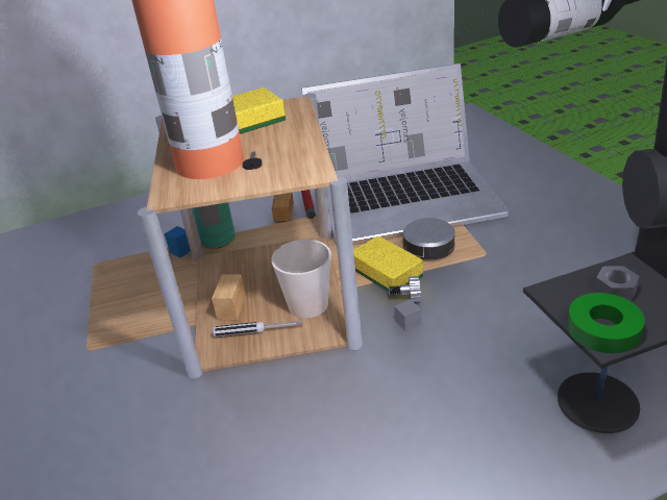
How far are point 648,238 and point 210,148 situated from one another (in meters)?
0.586

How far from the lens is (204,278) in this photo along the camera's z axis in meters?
1.068

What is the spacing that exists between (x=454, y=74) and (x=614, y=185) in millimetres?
364

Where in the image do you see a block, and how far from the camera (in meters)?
[228,297], 0.950 meters

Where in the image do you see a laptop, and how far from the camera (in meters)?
(402,151), 1.279 meters

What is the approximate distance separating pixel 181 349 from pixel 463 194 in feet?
1.978

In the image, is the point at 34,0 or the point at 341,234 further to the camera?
the point at 34,0

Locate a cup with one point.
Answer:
(305, 285)

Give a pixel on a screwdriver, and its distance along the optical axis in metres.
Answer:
(248, 328), 0.935 metres

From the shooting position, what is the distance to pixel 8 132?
4.171 feet

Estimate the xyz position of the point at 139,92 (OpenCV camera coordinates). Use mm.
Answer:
(-400, -325, 1334)

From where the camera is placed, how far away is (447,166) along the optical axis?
128.9cm

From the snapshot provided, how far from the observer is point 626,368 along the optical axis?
2.728ft

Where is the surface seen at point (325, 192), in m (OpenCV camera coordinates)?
(-0.013, -0.097, 1.083)

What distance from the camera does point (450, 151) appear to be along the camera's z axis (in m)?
1.292

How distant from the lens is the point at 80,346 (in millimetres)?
967

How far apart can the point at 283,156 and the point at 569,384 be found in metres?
0.459

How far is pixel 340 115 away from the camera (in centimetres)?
124.6

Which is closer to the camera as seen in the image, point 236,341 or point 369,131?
point 236,341

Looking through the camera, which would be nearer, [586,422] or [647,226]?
[586,422]

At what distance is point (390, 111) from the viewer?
1257 mm
